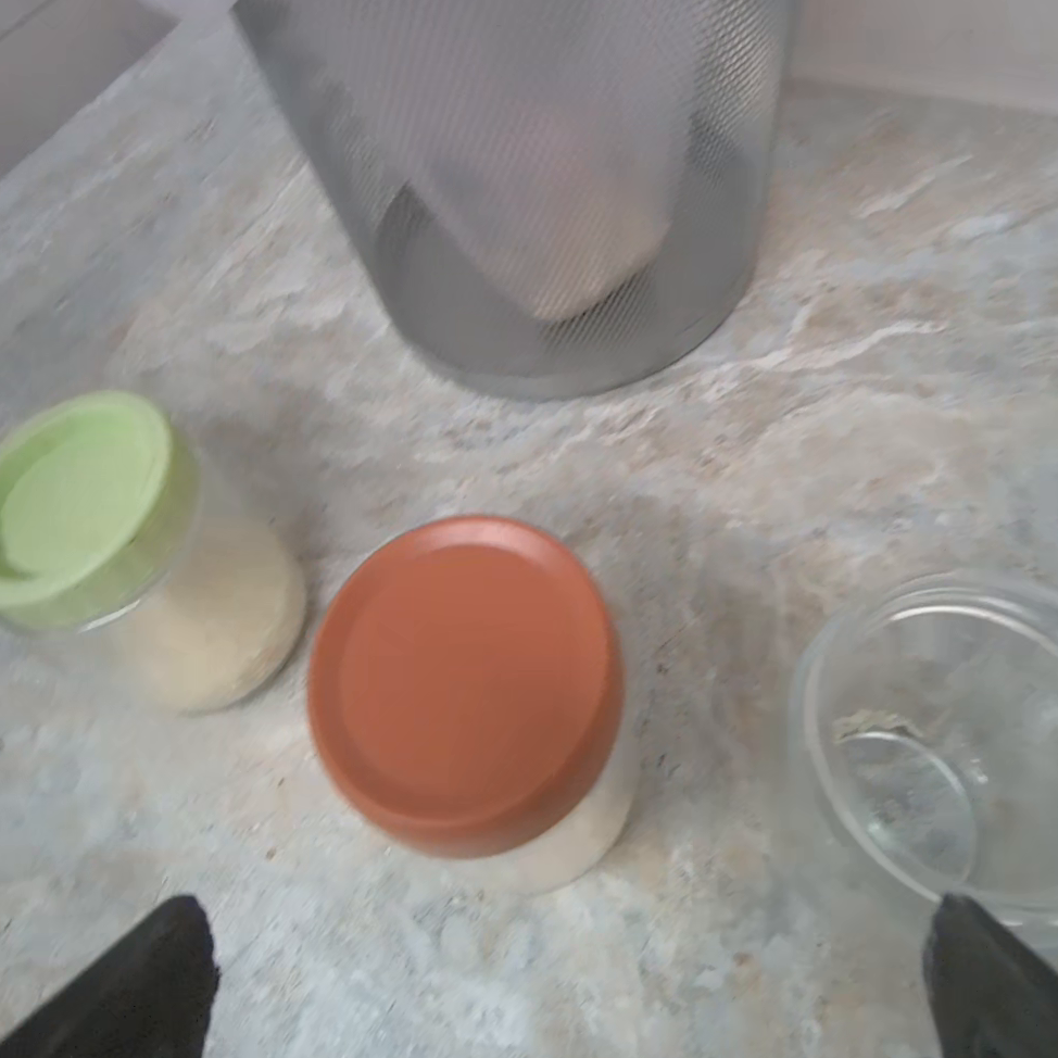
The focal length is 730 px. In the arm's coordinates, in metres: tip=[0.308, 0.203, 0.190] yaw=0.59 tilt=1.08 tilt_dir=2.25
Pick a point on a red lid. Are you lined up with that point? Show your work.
Red lid: pixel (468, 665)
Where the gripper would land if lowered vertically: (643, 1006)
Error right in the picture ≈ -0.034 m
Error up in the picture ≈ 0.064 m
Picture right, in the arm's axes = (cos(yaw), sin(yaw)) = (cos(0.59), sin(0.59)) = (0.831, 0.556)
Picture up, in the arm's axes = (-sin(yaw), cos(yaw)) = (-0.556, 0.831)
Move = error right · picture right + error up · picture up = -0.034 · (0.831, 0.556) + 0.064 · (-0.556, 0.831) = (-0.064, 0.034) m
New position = tip + move = (0.308, 0.203) + (-0.064, 0.034) = (0.244, 0.237) m
Distance to move = √((-0.064)² + 0.034²) = 0.072 m
Lined up (within 0.02 m)? 0.072 ≥ 0.02, so no
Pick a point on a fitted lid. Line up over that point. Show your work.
Fitted lid: pixel (76, 502)
Where the gripper would land if lowered vertically: (643, 1006)
Error right in the picture ≈ -0.178 m
Error up in the picture ≈ 0.128 m
Picture right, in the arm's axes = (cos(yaw), sin(yaw)) = (cos(0.59), sin(0.59)) = (0.831, 0.556)
Picture up, in the arm's axes = (-sin(yaw), cos(yaw)) = (-0.556, 0.831)
Move = error right · picture right + error up · picture up = -0.178 · (0.831, 0.556) + 0.128 · (-0.556, 0.831) = (-0.219, 0.007) m
New position = tip + move = (0.308, 0.203) + (-0.219, 0.007) = (0.089, 0.210) m
Distance to move = √((-0.219)² + 0.007²) = 0.219 m
Lined up to begin with (within 0.02 m)? 0.219 ≥ 0.02, so no
